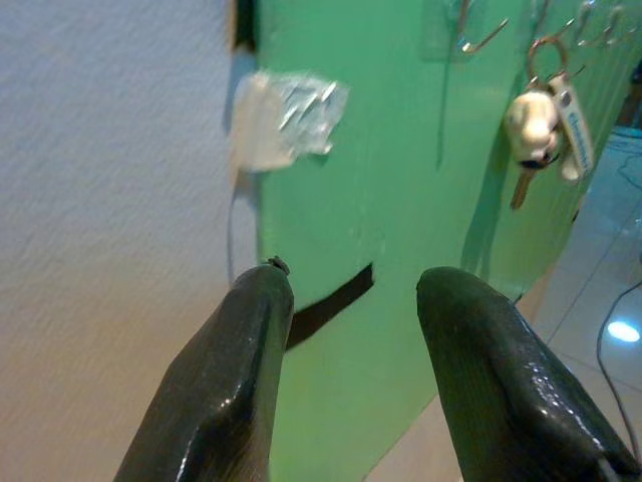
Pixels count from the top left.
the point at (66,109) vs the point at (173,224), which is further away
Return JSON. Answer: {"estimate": "point at (173,224)"}
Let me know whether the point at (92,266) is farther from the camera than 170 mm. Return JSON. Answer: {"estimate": false}
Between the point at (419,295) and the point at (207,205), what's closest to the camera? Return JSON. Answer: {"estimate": "point at (419,295)"}
